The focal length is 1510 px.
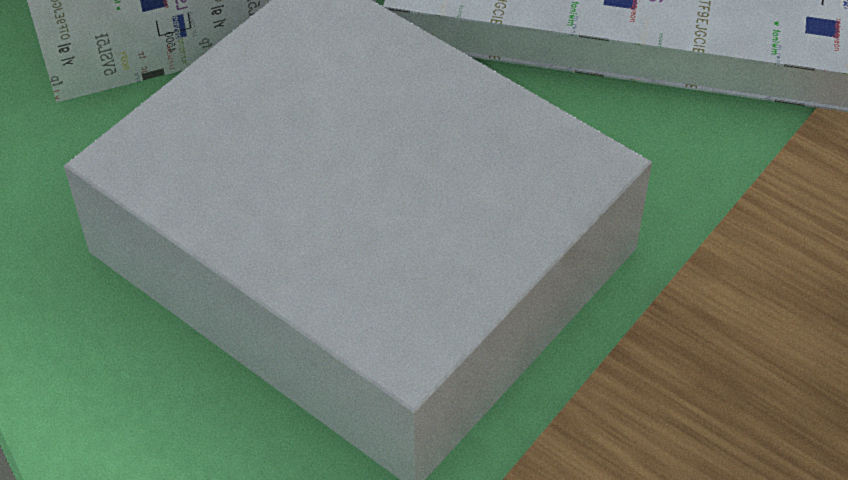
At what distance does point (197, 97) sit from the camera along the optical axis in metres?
0.511

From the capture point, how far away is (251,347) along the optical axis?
48.8cm

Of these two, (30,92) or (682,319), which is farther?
(30,92)

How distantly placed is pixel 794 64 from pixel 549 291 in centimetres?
14.9

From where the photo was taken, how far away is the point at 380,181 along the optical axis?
0.489m

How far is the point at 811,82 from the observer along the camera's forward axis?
564 mm

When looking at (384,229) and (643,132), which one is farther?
(643,132)

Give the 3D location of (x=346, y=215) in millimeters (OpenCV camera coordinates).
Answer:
(-25, -8, 480)

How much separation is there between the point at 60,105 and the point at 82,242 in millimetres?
68

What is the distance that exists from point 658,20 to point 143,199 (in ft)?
0.692

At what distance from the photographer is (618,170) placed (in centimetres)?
49.1

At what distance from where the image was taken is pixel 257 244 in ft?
1.552

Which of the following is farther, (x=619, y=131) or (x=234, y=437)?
(x=619, y=131)

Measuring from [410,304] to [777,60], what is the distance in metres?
0.188

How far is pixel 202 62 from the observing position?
20.52 inches

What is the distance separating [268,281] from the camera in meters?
0.464

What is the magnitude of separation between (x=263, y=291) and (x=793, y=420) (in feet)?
0.578

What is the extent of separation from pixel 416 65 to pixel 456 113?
0.086 ft

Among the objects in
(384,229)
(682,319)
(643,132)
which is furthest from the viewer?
(643,132)

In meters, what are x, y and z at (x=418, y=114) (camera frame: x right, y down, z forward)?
(-0.002, -0.042, 0.506)

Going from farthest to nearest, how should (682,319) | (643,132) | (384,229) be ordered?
(643,132) → (682,319) → (384,229)

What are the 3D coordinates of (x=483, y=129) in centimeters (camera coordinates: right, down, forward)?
(2.0, -3.7, 50.2)

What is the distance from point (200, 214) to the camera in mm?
481
